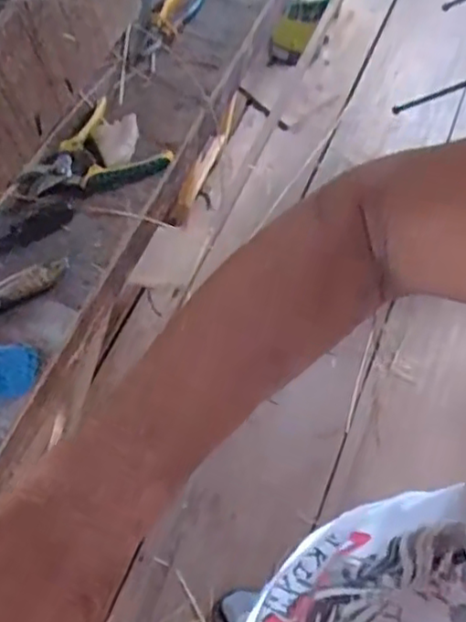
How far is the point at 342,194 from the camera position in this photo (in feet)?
1.168

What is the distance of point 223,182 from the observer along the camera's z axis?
1655 millimetres

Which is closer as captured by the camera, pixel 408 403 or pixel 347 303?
pixel 347 303

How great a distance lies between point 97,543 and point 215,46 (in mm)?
780

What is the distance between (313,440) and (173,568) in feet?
1.279

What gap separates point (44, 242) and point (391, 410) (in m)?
0.947

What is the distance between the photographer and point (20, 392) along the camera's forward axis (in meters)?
0.631

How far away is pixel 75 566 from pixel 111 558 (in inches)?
0.61

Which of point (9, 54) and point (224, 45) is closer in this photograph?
point (9, 54)

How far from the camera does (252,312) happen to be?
1.213 ft

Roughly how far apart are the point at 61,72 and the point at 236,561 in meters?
0.936

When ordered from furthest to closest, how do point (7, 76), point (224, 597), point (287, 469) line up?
point (287, 469) > point (224, 597) > point (7, 76)

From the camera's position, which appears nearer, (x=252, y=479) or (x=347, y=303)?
(x=347, y=303)

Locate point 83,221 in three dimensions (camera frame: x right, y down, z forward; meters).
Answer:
(-0.176, -0.105, 0.750)

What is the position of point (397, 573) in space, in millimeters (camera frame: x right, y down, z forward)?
(85, 137, 344)

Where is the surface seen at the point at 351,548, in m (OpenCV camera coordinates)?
(0.076, 0.153, 0.426)

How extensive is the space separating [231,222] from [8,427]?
46.92 inches

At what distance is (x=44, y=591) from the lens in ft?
0.807

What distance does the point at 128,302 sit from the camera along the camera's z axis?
4.341 ft

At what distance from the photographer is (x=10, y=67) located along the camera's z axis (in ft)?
2.321

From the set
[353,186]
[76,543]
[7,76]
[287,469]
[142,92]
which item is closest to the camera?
[76,543]

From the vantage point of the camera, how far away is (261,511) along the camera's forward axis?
1314 mm

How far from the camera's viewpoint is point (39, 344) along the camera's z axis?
0.678m
